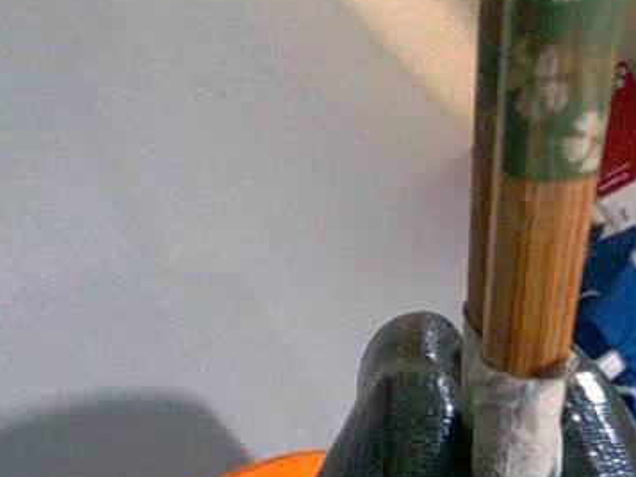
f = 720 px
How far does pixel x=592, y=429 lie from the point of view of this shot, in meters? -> It's about 0.065 m away.
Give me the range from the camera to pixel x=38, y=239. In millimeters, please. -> The camera is 248 mm from pixel x=38, y=239.
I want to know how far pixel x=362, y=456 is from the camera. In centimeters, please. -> Approximately 6.4 cm.
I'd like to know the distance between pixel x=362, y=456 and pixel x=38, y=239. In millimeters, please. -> Just about 207 mm.
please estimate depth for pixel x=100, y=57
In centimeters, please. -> The camera is 33.5 cm from pixel x=100, y=57.
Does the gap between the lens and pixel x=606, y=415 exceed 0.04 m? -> Yes
